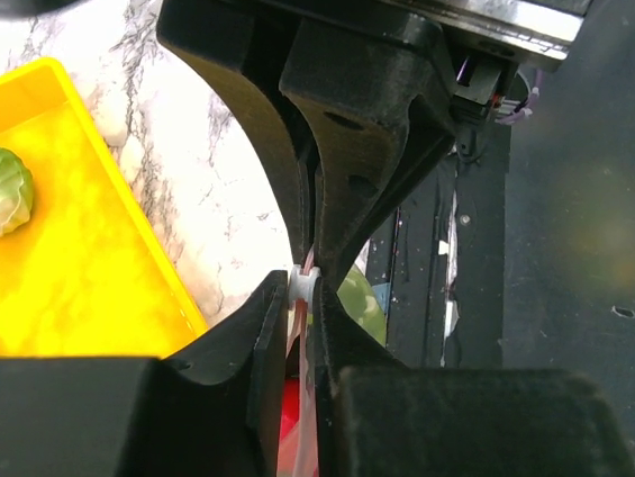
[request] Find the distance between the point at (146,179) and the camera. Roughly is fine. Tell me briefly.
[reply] Seen from the camera, the point at (146,179) lies at a depth of 51 cm.
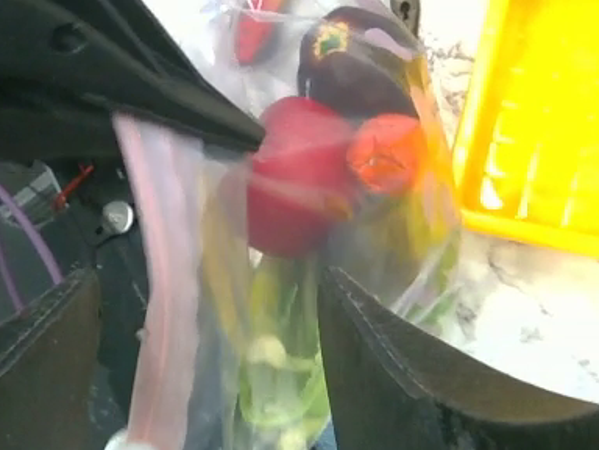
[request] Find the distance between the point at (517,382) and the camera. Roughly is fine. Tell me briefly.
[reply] Seen from the camera, the point at (517,382) lies at a depth of 9 cm.
